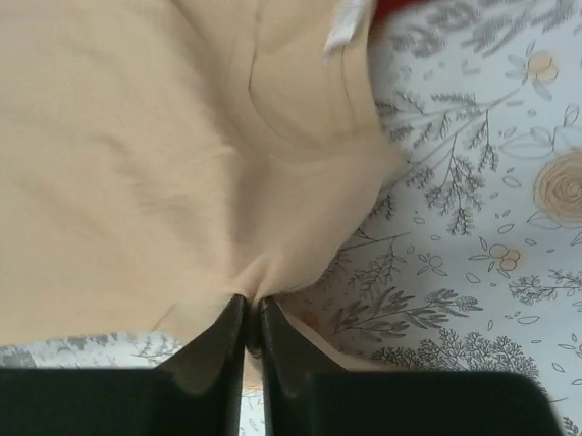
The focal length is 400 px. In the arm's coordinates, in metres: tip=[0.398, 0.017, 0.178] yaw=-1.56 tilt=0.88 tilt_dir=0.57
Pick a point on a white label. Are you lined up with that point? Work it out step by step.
White label: at (350, 14)
Going straight down, the gripper lands at: (378, 245)
Error right in the picture ≈ -0.013 m
Error up in the picture ≈ 0.145 m
Picture right, in the arm's axes = (cos(yaw), sin(yaw)) = (cos(-1.56), sin(-1.56)) = (0.011, -1.000)
Picture up, in the arm's axes = (-sin(yaw), cos(yaw)) = (1.000, 0.011)
Move = error right × picture right + error up × picture up = -0.013 × (0.011, -1.000) + 0.145 × (1.000, 0.011) = (0.145, 0.015) m
New position = tip + move = (0.398, 0.017) + (0.145, 0.015) = (0.543, 0.032) m
Distance to move = √(0.145² + 0.015²) = 0.146 m
Lined up (within 0.02 m)? 0.146 ≥ 0.02, so no
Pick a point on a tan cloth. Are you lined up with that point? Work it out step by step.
Tan cloth: at (157, 158)
Going straight down, the gripper lands at: (378, 245)
Error right in the picture ≈ -0.136 m
Error up in the picture ≈ 0.061 m
Picture right, in the arm's axes = (cos(yaw), sin(yaw)) = (cos(-1.56), sin(-1.56)) = (0.011, -1.000)
Picture up, in the arm's axes = (-sin(yaw), cos(yaw)) = (1.000, 0.011)
Move = error right × picture right + error up × picture up = -0.136 × (0.011, -1.000) + 0.061 × (1.000, 0.011) = (0.060, 0.137) m
New position = tip + move = (0.398, 0.017) + (0.060, 0.137) = (0.458, 0.154) m
Distance to move = √(0.060² + 0.137²) = 0.150 m
Lined up (within 0.02 m)? 0.150 ≥ 0.02, so no
